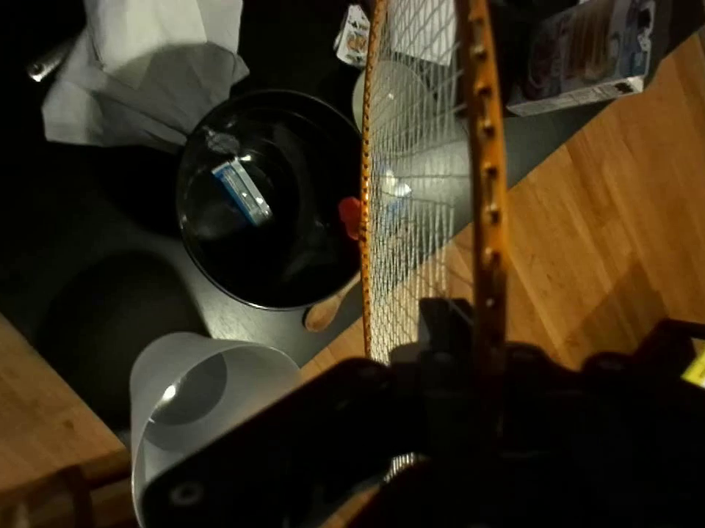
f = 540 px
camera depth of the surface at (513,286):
2.18 m
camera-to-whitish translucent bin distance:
0.90 m
